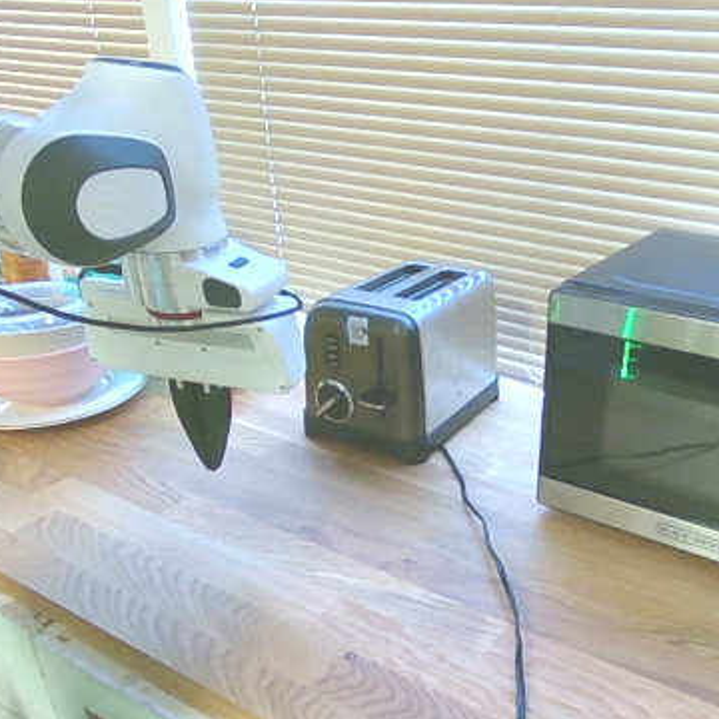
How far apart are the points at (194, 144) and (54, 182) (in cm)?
11.9
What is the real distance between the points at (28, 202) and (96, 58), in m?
0.126
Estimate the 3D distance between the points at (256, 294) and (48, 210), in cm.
15.5
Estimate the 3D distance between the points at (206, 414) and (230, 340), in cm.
8.8
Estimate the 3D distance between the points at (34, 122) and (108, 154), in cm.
5.1
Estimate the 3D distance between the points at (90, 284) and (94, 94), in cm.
19.4
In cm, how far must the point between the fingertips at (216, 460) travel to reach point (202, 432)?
3.8
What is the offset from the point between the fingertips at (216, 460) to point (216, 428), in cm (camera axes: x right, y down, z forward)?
1.1, -2.9, -3.6
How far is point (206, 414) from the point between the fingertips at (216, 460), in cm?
5.9
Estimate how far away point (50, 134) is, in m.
0.499
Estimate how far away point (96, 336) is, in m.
0.692
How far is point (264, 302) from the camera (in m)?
0.625
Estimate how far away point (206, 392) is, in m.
0.700
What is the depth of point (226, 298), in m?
0.618
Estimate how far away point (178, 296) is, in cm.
62.1
